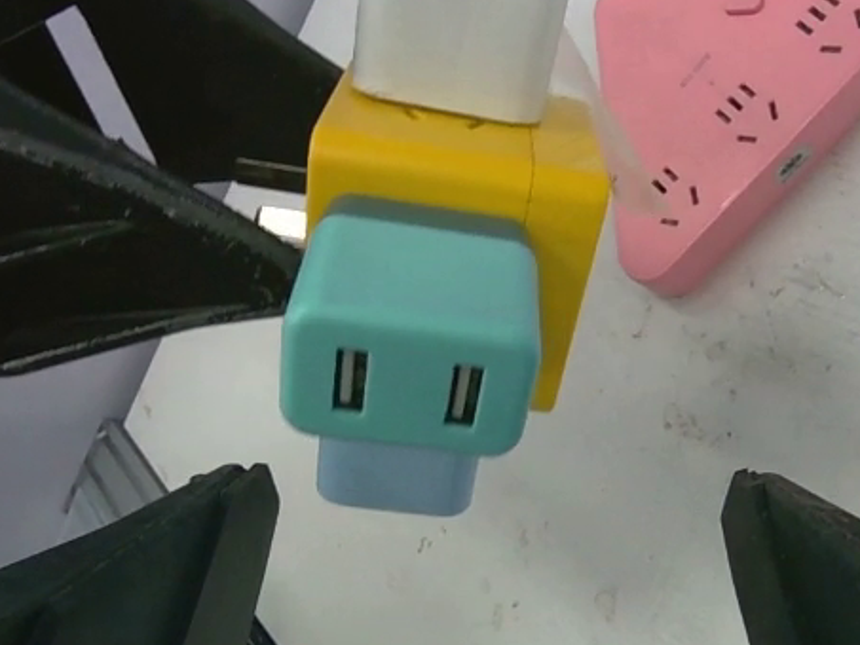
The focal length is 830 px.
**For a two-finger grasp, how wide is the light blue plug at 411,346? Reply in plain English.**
The breadth of the light blue plug at 411,346 is about 38 mm.

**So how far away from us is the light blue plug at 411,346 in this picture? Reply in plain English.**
The light blue plug at 411,346 is at a depth of 124 mm.

